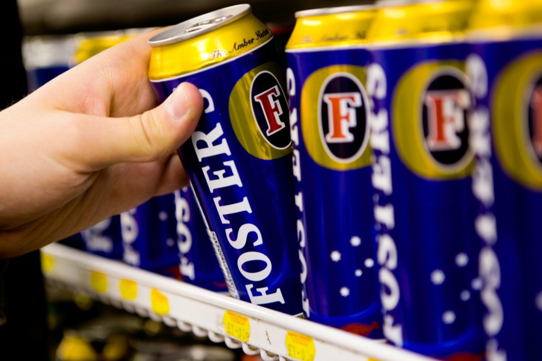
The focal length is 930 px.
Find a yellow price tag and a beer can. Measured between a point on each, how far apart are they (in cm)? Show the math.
Yellow price tag: pixel (237, 325), depth ≈ 49.9 cm
Beer can: pixel (334, 166), depth ≈ 44.3 cm
Gap across the image ≈ 9.7 cm
Depth gap = 49.9 - 44.3 = 5.6 cm
Straight-line distance = sqrt(gap across the image^2 + depth gap^2) = sqrt(9.7^2 + 5.6^2) = 11.2 cm
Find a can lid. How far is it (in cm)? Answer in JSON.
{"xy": [200, 25], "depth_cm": 50.8}
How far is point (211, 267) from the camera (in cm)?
55.7
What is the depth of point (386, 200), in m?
0.413
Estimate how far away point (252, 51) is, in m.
0.472
